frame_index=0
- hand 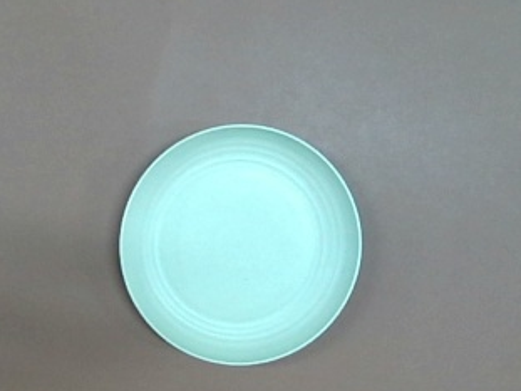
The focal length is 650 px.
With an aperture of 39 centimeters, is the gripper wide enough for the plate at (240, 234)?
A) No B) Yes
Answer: B
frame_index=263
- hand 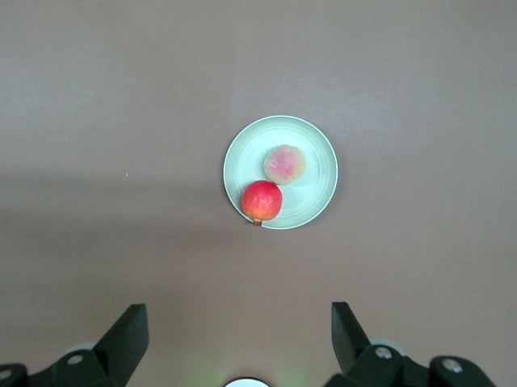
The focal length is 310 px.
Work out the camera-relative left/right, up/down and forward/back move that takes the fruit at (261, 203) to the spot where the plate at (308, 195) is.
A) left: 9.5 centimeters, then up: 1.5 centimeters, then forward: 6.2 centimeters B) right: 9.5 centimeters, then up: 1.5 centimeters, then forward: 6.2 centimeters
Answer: B
